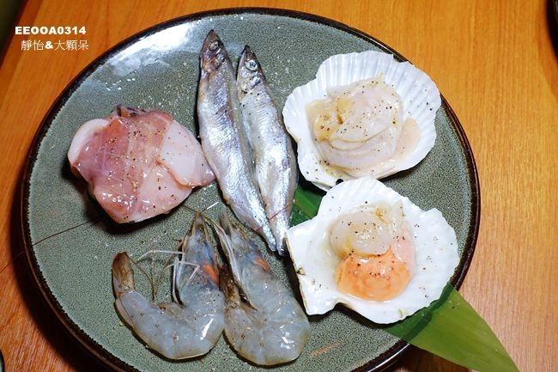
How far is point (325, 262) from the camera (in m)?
0.50
